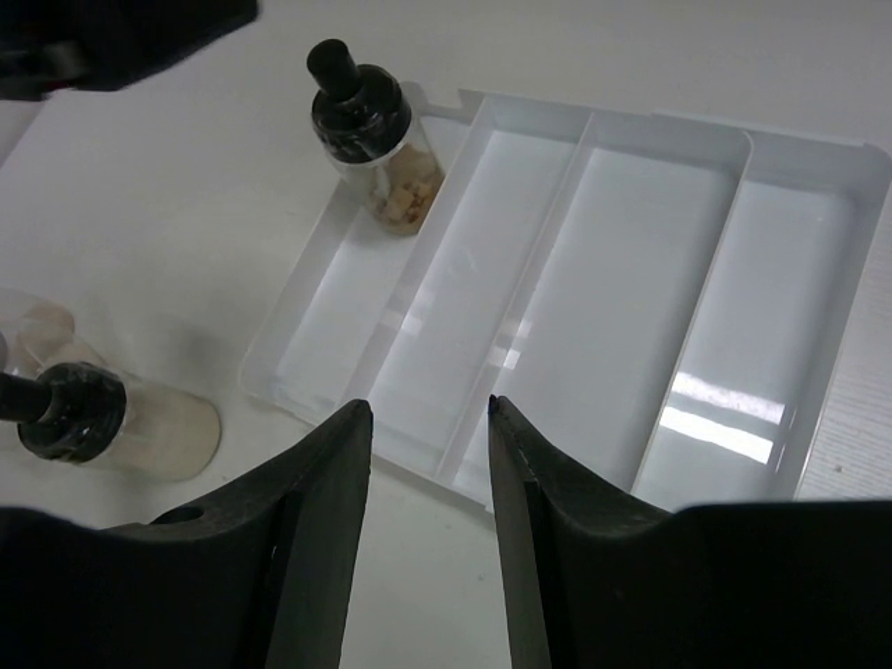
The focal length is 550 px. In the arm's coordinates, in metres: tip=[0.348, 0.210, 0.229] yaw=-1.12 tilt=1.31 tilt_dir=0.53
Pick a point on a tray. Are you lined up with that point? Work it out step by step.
Tray: pixel (823, 322)
Going straight down, the gripper lands at: (535, 502)
Offset right in the image ≈ 0.171 m
Offset up in the image ≈ 0.089 m
Image right, in the arm's axes = (cos(yaw), sin(yaw)) = (cos(-1.12), sin(-1.12)) = (0.436, -0.900)
Image up, in the arm's axes = (-sin(yaw), cos(yaw)) = (0.900, 0.436)
Move = offset right * image right + offset up * image up = 0.171 * (0.436, -0.900) + 0.089 * (0.900, 0.436) = (0.155, -0.115) m
New position = tip + move = (0.348, 0.210) + (0.155, -0.115) = (0.503, 0.095) m
Length of the move = sqrt(0.155^2 + (-0.115)^2) = 0.193 m
Lined up (within 0.02 m)? 0.193 >= 0.02, so no
